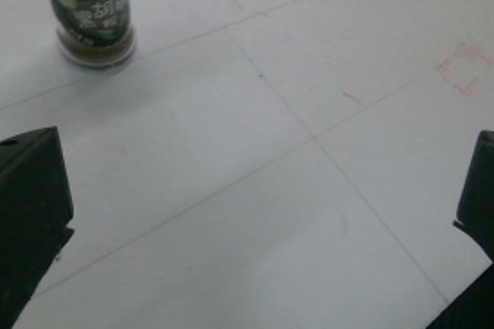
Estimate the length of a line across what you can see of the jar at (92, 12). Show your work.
Actual size ~ 3.4 cm
Endpoints: (56, 16), (129, 9)
Apparent size = sqrt((129 - 56)**2 + (16 - 9)**2) = 73 px
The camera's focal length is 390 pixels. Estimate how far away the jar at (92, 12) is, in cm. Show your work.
Depth = focal length * actual size / apparent size = 390 * 3.4 / 73 = 18.2 cm
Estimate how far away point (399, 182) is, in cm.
21.5
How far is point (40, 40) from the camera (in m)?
0.214
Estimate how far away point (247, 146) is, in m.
0.208
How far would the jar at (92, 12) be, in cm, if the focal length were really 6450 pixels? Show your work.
Depth = focal length * actual size / apparent size = 6450 * 3.4 / 73 = 300.4 cm
